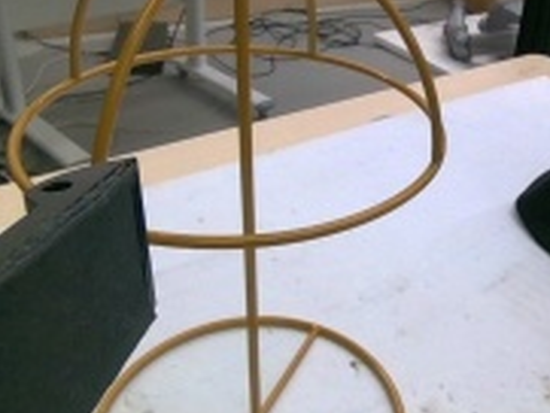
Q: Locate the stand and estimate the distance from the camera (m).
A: column 247, row 211, 0.3 m
